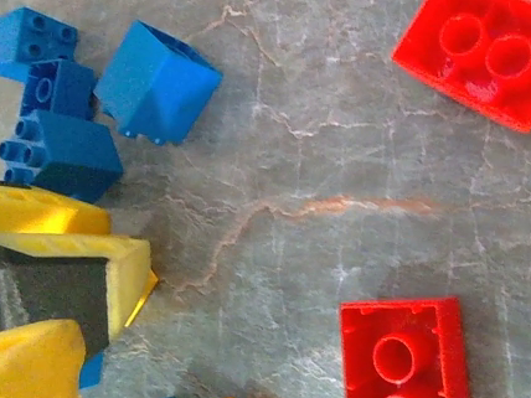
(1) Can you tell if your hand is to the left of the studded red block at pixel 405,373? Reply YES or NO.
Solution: YES
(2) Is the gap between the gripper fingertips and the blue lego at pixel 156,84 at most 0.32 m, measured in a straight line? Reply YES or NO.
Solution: YES
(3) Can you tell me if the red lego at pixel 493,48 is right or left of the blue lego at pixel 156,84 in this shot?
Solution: right
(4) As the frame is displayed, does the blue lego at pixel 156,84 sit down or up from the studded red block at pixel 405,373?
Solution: up
